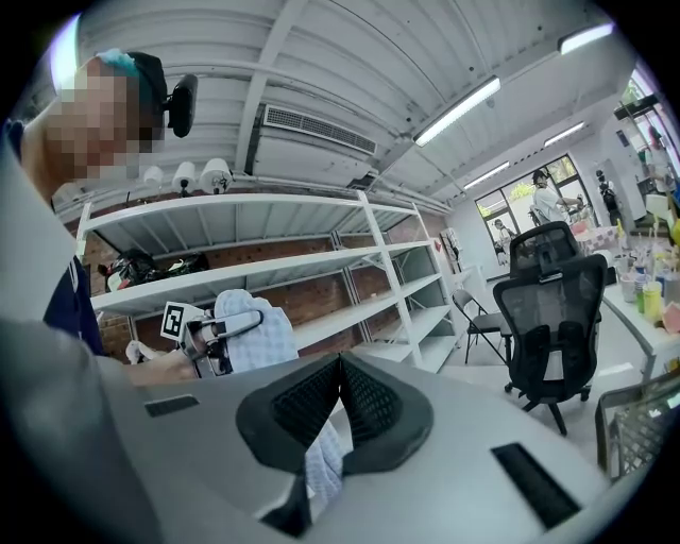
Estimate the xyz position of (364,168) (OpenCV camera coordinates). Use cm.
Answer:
(29.4, -129.3, 177.7)

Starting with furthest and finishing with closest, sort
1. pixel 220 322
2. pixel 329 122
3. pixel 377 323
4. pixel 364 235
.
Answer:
pixel 364 235 → pixel 377 323 → pixel 329 122 → pixel 220 322

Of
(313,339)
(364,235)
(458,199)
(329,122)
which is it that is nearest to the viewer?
(313,339)

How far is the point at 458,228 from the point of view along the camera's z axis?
14.351 ft

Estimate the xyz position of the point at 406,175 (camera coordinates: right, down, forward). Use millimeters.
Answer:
(1246, -1852, 2680)

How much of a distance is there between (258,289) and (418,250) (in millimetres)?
1957

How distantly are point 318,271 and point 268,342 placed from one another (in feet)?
3.877

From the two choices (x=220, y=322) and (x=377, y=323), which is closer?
(x=220, y=322)

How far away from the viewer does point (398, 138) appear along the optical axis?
1.341 m

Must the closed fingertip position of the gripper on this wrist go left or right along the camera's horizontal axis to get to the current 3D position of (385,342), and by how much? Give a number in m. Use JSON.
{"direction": "right", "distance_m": 0.430}

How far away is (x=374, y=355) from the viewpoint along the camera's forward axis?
48.11 inches

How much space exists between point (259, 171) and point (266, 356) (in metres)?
1.732

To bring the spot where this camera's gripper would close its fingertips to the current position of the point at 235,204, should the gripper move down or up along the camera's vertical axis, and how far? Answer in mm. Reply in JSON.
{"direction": "up", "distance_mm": 445}

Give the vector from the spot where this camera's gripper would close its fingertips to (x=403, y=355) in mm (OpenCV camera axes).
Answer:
(476, 576, 988)

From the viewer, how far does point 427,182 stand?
3.076 m

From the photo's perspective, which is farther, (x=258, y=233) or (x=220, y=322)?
(x=258, y=233)

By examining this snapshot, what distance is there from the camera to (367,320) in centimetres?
178.7

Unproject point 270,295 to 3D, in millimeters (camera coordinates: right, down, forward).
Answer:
(-604, 200, 1296)

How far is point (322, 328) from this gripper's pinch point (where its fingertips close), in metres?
0.766

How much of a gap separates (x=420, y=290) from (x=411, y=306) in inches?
10.97

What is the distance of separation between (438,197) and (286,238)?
178.67 inches

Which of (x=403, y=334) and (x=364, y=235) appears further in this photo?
(x=364, y=235)

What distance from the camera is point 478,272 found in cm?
342.8

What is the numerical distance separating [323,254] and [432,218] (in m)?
4.335

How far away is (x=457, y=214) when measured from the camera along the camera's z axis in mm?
4329

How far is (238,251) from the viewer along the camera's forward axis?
48.80 inches

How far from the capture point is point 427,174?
278.5 cm
